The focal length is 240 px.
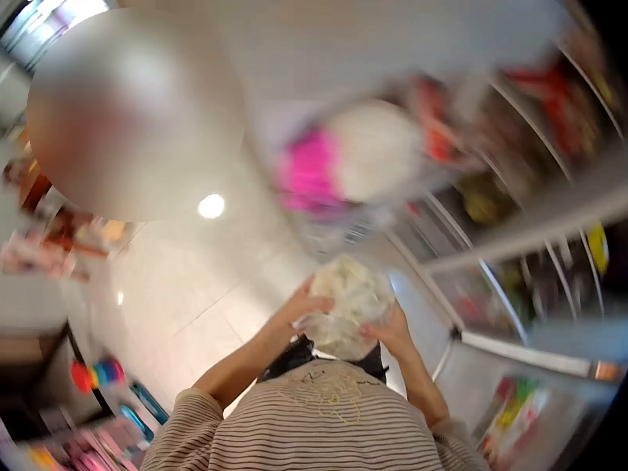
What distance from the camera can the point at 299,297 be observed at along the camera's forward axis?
1.344 ft

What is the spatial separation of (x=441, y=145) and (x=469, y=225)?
21.70 inches

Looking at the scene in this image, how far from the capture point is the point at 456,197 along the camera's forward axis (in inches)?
28.16

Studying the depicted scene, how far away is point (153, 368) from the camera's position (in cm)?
114.8

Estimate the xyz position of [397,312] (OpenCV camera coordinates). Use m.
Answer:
(0.151, 0.137, 0.397)

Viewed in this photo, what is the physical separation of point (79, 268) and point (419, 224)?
2.087m

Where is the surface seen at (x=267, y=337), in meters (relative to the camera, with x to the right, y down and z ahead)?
(-0.072, 0.166, 0.362)

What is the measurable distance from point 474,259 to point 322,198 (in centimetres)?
82.7

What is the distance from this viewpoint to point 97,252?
3.831 feet

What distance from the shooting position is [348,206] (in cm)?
30.6

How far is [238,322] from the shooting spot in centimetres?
124.1

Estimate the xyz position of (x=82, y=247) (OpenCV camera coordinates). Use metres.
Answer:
(-1.608, 0.110, 1.107)

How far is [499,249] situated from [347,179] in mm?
821

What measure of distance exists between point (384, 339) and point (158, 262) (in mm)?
1368

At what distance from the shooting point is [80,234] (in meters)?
1.084

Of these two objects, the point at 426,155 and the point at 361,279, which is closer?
the point at 426,155

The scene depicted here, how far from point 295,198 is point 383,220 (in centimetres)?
29.9

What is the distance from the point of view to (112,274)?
123.2cm

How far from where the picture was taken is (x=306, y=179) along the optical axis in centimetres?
27.0
